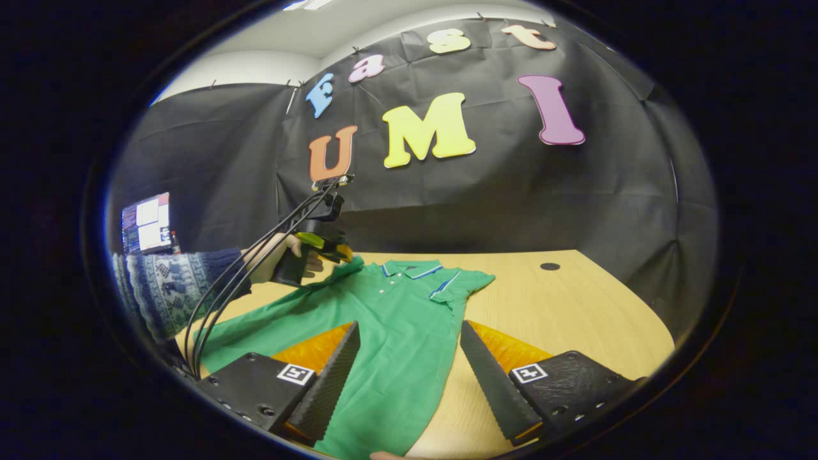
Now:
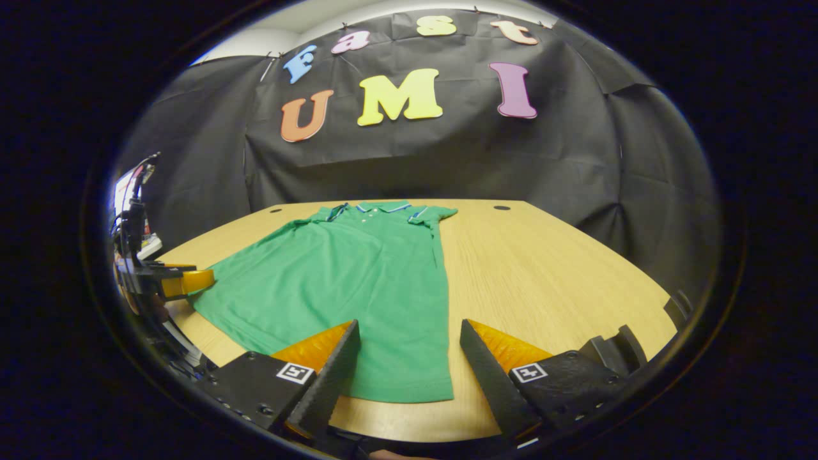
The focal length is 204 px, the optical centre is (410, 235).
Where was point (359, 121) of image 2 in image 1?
[386, 163]
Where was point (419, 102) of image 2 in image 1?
[448, 136]
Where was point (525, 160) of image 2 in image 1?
[577, 199]
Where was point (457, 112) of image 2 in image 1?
[492, 146]
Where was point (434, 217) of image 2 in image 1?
[461, 295]
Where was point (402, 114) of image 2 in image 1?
[431, 152]
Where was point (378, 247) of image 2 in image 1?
[381, 340]
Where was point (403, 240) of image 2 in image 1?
[413, 333]
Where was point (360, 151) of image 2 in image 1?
[390, 197]
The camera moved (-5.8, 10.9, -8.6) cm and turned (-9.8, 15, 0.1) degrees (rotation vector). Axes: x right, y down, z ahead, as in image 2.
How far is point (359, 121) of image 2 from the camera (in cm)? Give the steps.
In image 1: (386, 163)
Lens distortion: too large to triangulate
Depth by eye ≈ 70.9 cm
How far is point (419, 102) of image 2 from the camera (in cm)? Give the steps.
In image 1: (448, 136)
Lens distortion: too large to triangulate
Depth by eye ≈ 63.9 cm
